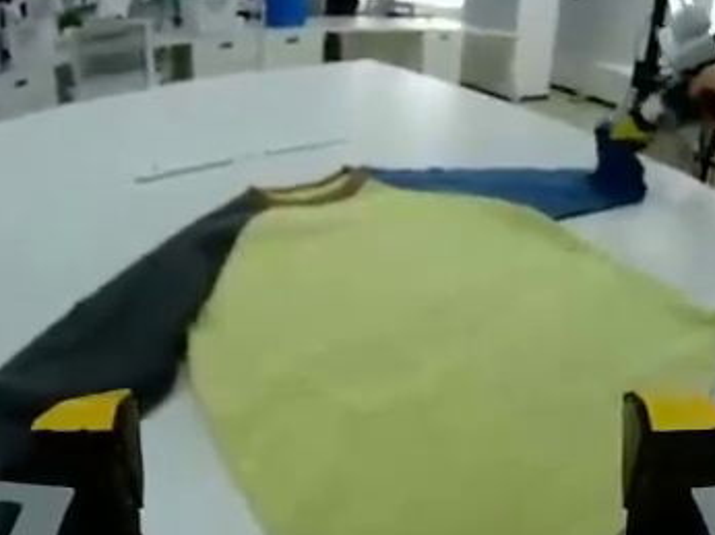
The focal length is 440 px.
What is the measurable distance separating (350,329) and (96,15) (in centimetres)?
623.8

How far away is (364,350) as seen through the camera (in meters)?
0.279

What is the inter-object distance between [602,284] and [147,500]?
0.364 metres

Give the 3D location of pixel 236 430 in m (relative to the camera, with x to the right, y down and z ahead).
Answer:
(-0.067, 0.091, 0.226)

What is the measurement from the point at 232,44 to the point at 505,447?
96.83 inches

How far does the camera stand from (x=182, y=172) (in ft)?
1.669

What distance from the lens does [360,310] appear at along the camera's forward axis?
12.22 inches

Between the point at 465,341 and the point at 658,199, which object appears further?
the point at 658,199

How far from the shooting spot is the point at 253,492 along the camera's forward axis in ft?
0.643

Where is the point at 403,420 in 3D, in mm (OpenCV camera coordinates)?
(25, 86, 236)

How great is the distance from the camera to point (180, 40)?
6.576 ft

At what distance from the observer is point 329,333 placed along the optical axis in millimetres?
290

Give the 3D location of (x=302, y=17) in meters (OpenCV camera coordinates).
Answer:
(-0.370, -1.580, 2.461)

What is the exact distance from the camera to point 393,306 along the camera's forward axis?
1.032ft

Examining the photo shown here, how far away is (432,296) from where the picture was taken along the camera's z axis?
324 millimetres

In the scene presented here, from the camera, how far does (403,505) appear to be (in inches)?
7.56

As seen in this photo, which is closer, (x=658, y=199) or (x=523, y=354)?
(x=523, y=354)

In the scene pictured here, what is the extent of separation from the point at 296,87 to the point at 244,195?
0.545 metres

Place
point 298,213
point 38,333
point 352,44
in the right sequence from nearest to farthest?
1. point 38,333
2. point 298,213
3. point 352,44

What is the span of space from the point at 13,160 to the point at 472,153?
0.747m

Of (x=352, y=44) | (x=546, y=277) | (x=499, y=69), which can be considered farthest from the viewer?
(x=499, y=69)

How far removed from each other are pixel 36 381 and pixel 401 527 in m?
0.236

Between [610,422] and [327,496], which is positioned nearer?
[327,496]
